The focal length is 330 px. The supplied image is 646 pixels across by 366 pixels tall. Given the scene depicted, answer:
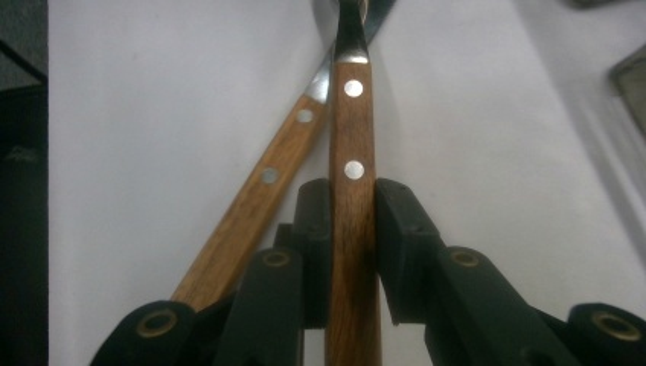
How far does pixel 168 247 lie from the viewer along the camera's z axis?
120 mm

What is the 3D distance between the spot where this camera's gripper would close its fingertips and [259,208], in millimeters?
31

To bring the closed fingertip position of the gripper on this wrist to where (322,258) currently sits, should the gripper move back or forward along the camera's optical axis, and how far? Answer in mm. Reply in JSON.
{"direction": "back", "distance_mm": 43}

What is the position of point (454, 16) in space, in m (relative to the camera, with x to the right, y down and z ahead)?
(0.062, -0.079, 0.155)

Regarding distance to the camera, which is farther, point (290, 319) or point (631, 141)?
point (631, 141)

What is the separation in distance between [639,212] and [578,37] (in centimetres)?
8.4

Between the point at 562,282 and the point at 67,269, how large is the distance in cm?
18.1

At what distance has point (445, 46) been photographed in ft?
0.493

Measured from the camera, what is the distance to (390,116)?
0.139 m

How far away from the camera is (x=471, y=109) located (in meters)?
0.142

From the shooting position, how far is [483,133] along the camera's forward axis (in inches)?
5.47

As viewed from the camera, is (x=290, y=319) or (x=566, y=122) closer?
(x=290, y=319)

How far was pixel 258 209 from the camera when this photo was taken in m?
0.115

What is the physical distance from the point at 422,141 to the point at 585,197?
0.070 m

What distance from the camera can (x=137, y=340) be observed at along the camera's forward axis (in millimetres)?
53

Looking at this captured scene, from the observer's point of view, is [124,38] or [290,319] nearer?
[290,319]

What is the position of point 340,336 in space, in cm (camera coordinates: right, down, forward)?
(0.4, 3.6, 7.8)

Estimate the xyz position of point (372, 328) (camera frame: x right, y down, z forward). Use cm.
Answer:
(1.2, 3.5, 7.9)

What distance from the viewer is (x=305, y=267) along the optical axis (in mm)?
69

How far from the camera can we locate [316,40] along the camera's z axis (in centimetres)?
14.7

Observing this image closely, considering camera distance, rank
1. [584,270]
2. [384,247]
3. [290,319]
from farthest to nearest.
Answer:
[584,270] → [384,247] → [290,319]

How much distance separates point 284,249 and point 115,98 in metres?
0.112

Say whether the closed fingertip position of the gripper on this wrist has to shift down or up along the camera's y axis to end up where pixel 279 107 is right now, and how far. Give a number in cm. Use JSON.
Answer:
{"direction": "up", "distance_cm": 3.8}

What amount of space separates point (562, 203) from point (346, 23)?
0.110 metres

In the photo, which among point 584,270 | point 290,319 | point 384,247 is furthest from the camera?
point 584,270

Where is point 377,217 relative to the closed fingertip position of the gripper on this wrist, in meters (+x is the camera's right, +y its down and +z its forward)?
(0.005, 0.002, -0.028)
